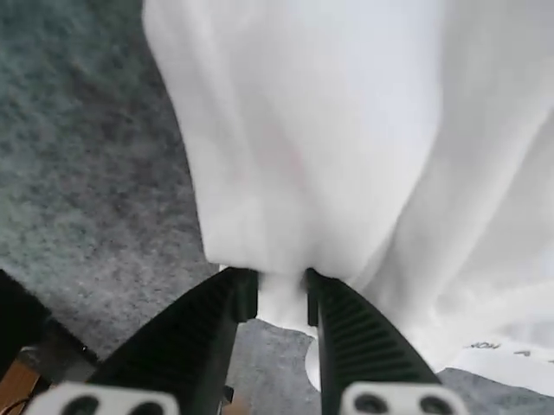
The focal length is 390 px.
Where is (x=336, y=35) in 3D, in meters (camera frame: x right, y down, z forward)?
(0.009, -0.031, 0.071)

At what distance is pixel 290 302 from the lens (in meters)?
0.123

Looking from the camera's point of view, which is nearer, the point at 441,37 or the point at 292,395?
the point at 441,37

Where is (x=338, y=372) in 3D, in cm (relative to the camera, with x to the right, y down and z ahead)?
(1.1, 3.6, 8.5)

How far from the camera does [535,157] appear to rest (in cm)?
8.1

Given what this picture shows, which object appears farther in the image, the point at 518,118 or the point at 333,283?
the point at 333,283

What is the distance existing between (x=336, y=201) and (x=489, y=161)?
1.35 inches

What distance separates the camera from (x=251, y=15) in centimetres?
6.9

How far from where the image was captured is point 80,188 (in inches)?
4.01

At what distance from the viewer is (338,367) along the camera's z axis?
0.086 metres

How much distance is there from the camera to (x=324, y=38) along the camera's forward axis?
0.071m

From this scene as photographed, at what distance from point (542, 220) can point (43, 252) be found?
0.141 metres

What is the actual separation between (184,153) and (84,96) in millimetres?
23

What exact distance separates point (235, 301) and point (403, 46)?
78 millimetres

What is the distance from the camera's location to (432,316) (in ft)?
0.382

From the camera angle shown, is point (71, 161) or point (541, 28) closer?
point (541, 28)

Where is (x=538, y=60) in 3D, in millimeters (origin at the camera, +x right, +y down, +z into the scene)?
(44, -26, 68)

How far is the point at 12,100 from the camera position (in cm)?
8.5

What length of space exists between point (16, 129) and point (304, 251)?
7.6 cm

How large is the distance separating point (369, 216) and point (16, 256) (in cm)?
11.3

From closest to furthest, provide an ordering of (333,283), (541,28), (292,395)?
(541,28) → (333,283) → (292,395)

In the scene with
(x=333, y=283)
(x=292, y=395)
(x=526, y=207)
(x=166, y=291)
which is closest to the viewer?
(x=526, y=207)

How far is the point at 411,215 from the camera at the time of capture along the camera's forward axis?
0.326ft
